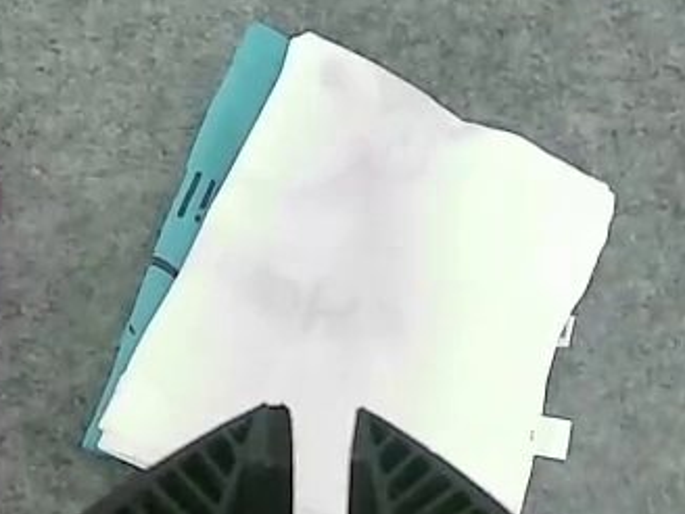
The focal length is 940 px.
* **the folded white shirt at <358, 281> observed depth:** 32.3 cm
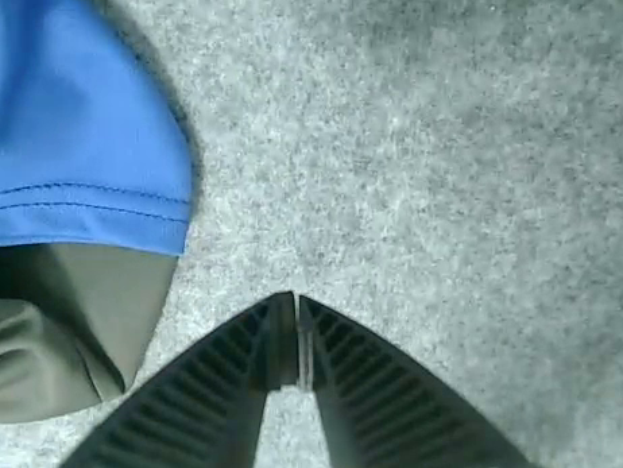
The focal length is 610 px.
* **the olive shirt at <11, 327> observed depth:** 18.9 cm
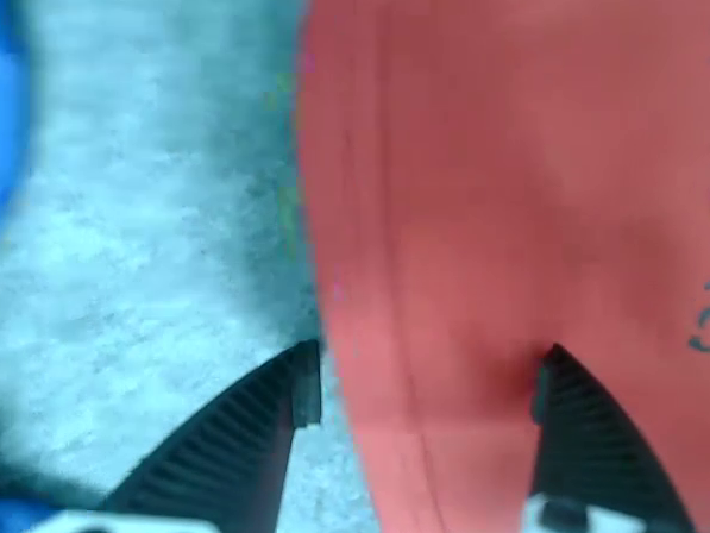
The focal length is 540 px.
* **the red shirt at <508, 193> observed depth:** 10.9 cm
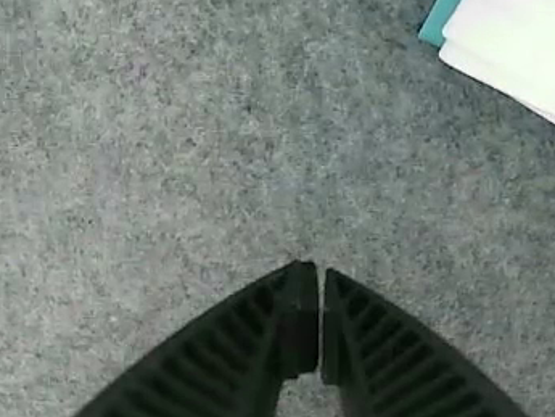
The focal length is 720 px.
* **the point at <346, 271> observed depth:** 23.8 cm
